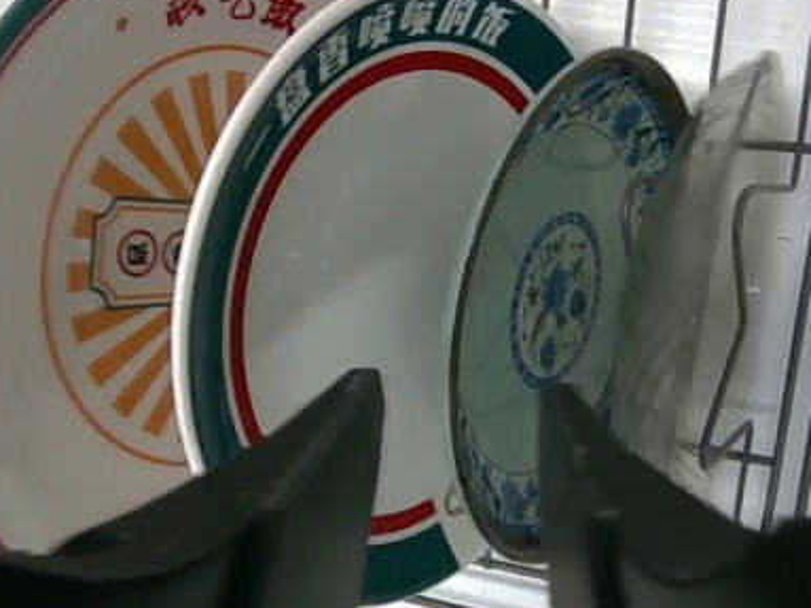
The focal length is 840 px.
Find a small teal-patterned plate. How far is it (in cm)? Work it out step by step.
Location: (543, 278)
Edges: (472, 518), (622, 50)
Size in pixels = √((622 - 472)² + (518 - 50)²) = 491 px
True size ≈ 13.0 cm
Depth = focal length · true size / size in pixels = 840 · 13.0 / 491 = 22.2 cm
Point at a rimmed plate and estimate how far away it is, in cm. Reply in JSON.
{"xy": [68, 142], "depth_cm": 19.3}
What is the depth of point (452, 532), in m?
0.264
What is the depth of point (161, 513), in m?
0.084
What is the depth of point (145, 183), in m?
0.216
